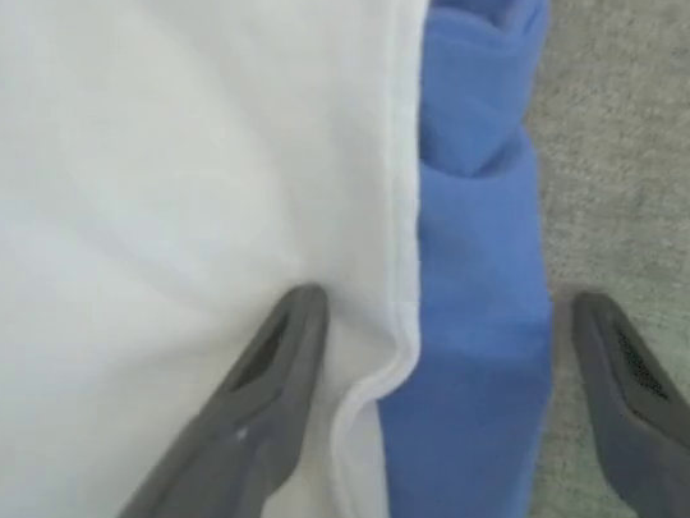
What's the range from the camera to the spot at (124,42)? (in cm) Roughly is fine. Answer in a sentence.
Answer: Looking through the camera, the spot at (124,42) is about 11 cm away.
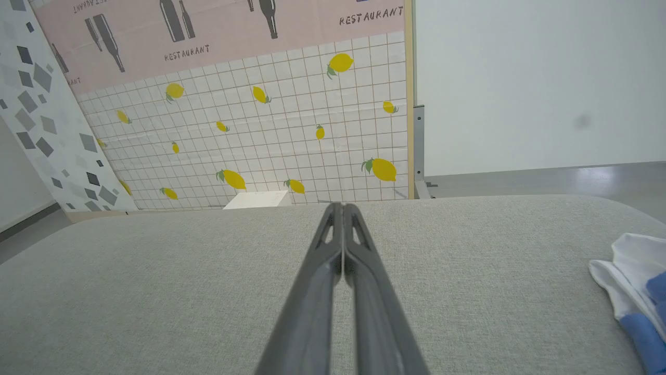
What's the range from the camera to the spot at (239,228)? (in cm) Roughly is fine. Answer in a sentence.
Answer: Looking through the camera, the spot at (239,228) is about 40 cm away.
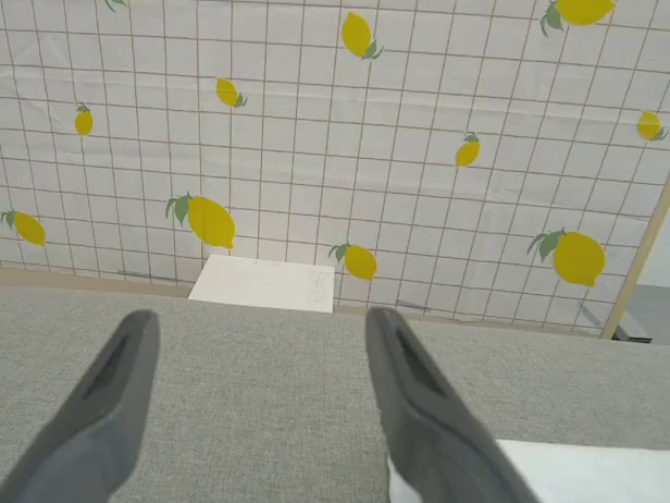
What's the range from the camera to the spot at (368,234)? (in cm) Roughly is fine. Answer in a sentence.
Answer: Looking through the camera, the spot at (368,234) is about 92 cm away.
